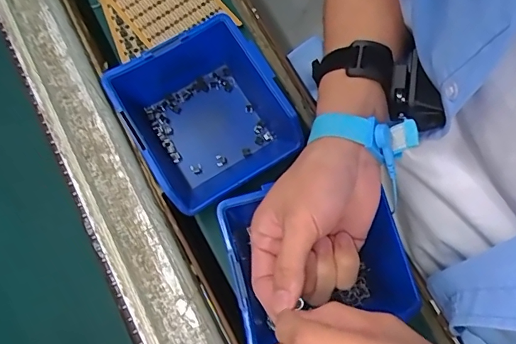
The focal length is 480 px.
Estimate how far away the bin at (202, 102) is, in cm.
41.4
